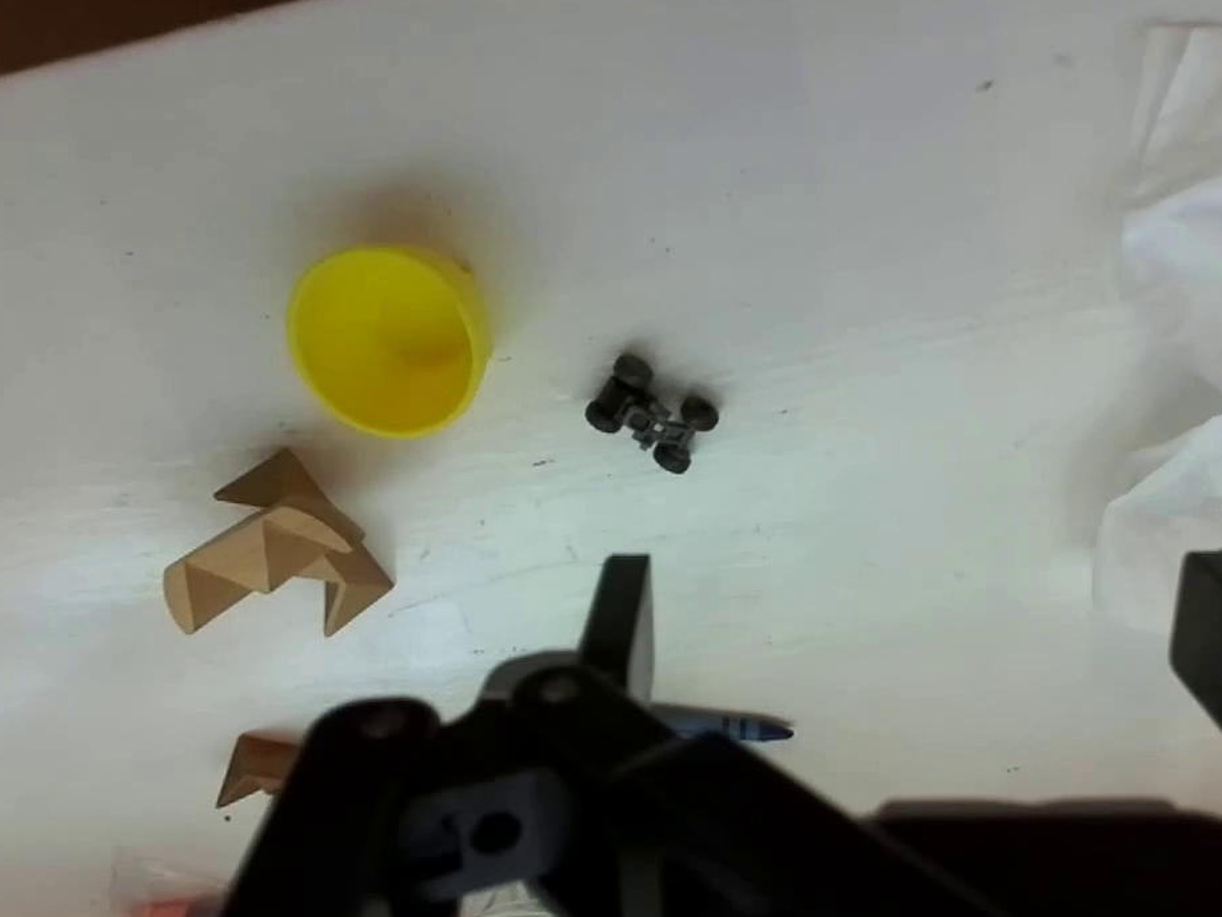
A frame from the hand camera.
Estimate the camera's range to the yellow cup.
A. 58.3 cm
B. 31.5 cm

B. 31.5 cm

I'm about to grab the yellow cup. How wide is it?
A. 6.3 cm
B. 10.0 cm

A. 6.3 cm

